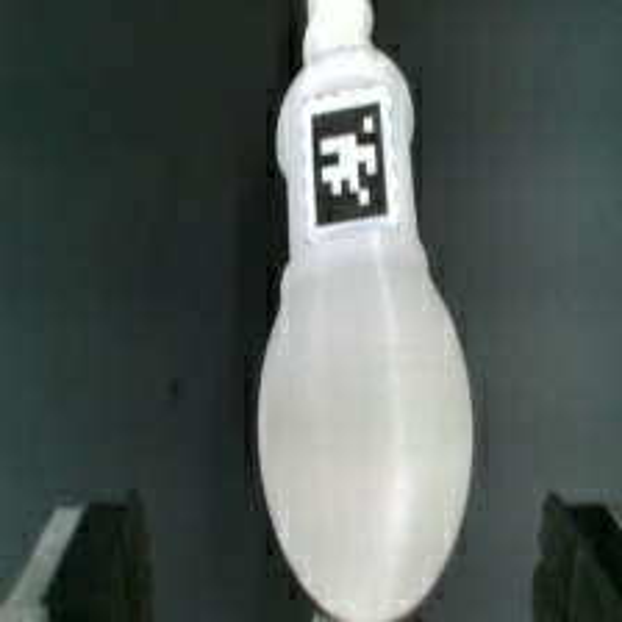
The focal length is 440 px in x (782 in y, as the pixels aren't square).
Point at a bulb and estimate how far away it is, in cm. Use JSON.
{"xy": [365, 429], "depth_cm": 10.4}
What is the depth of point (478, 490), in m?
0.154
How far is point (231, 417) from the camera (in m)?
0.156
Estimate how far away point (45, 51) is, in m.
0.171
